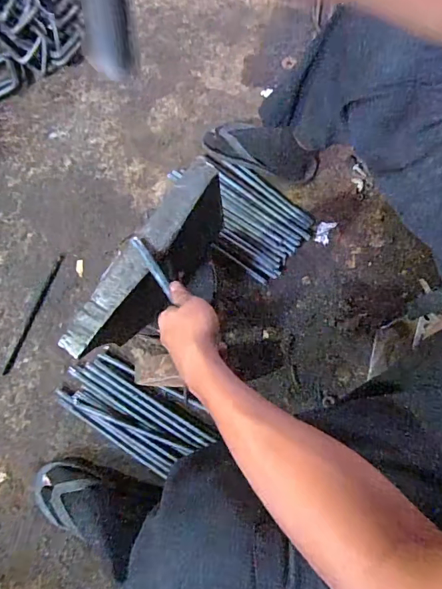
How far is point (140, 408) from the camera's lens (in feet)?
2.649

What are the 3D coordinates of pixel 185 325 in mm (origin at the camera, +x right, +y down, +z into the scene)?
(-36, 31, 430)

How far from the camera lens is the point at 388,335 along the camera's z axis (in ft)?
2.684

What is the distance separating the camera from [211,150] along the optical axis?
3.226 feet

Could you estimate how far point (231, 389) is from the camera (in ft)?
1.192

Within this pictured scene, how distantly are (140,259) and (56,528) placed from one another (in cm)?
55.9

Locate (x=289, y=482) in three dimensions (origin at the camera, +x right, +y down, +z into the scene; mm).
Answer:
(47, 128, 285)

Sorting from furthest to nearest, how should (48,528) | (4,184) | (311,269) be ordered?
(4,184), (311,269), (48,528)

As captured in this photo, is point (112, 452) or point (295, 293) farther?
point (295, 293)

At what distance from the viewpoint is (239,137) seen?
38.35 inches

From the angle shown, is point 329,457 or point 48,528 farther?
point 48,528

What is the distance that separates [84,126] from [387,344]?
34.91 inches

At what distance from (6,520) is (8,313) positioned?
0.409 m

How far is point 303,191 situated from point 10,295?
0.695 metres

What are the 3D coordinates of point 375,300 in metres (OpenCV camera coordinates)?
(0.325, 0.013, 0.888)

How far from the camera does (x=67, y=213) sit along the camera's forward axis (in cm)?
99.4

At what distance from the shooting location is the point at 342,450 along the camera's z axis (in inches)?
12.05

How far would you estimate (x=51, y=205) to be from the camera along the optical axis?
1.010 meters

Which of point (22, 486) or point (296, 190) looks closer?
point (22, 486)

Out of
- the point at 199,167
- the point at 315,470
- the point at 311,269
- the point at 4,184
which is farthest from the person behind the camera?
the point at 4,184

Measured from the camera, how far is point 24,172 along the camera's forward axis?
1.044 meters

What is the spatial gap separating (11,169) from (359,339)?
91.1cm

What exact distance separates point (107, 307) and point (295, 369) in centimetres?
45.7
